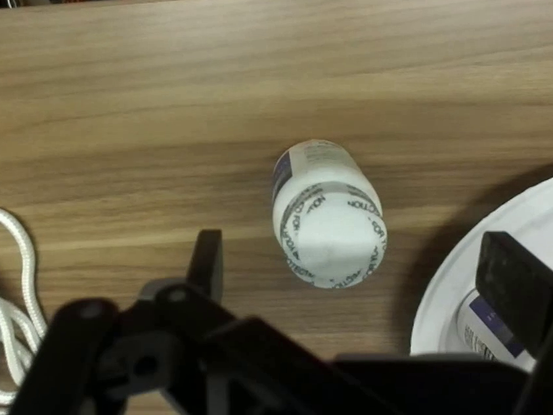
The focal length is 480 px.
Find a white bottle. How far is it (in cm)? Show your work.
Position in the image: (331, 223)
Endpoints: (274, 232), (378, 197)
Span in pixels = sqrt((378 - 274)^2 + (232 - 197)^2) = 110 px
True span ≈ 4.3 cm
Depth = focal length * true span / span in pixels = 480 * 4.3 / 110 = 18.8 cm
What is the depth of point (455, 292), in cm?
25.7
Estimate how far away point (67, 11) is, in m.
0.24
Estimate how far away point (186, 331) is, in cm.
10.3
